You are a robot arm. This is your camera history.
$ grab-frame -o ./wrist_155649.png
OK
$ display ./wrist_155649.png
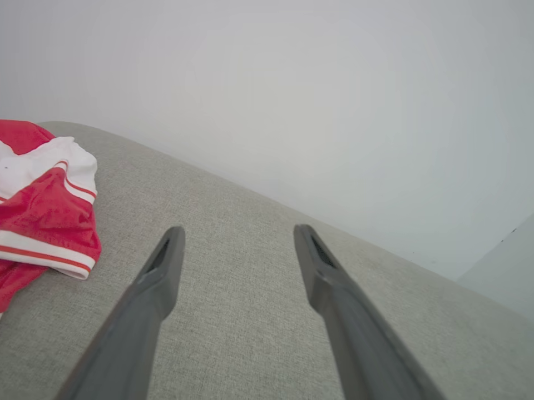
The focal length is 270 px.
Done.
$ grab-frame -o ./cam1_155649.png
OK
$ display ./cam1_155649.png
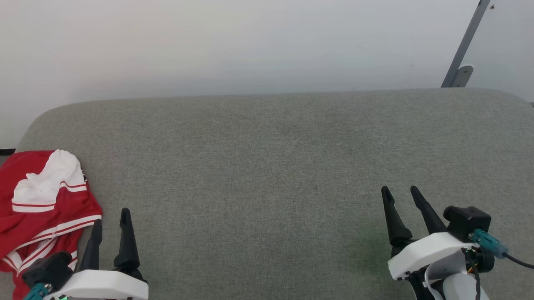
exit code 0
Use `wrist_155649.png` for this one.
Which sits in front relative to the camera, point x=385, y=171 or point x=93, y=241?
point x=93, y=241
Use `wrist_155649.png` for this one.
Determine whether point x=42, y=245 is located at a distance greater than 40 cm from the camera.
no
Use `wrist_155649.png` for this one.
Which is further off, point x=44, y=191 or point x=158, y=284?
point x=44, y=191
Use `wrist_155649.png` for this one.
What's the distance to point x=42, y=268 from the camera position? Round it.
18 cm
